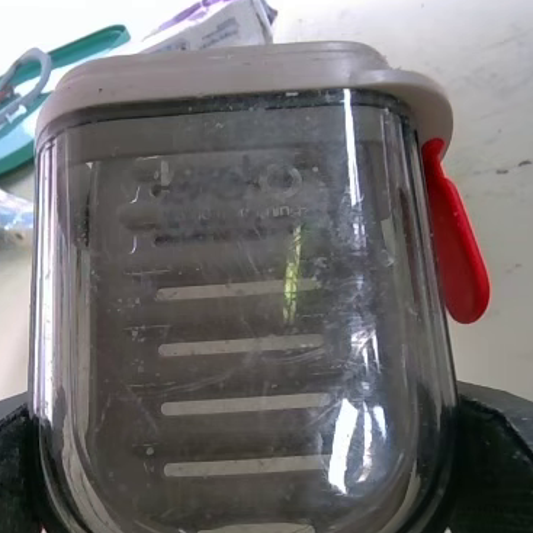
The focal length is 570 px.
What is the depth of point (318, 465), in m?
0.08
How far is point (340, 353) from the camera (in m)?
0.08
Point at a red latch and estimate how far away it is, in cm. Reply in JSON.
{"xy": [464, 275], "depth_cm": 10.2}
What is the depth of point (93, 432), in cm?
8.4
